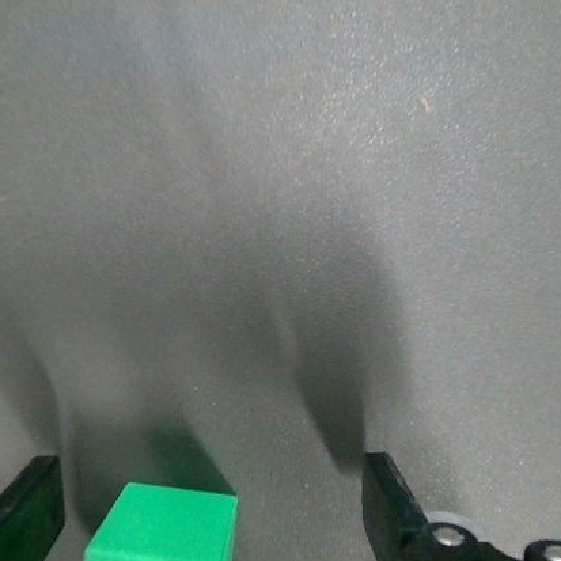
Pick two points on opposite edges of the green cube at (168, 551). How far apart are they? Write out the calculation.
Physical size ≈ 3.5 cm
Edges: (89, 544), (231, 558)
Size in pixels = √((231 - 89)² + (558 - 544)²) = 143 px
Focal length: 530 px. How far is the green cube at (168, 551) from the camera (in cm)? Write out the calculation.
Depth = focal length × physical size / size in pixels = 530 × 3.5 / 143 = 13.0 cm
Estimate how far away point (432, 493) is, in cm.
15.1
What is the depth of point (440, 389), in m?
0.147
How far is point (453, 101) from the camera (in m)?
0.137
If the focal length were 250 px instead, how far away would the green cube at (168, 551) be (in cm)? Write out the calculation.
Depth = focal length × physical size / size in pixels = 250 × 3.5 / 143 = 6.1 cm
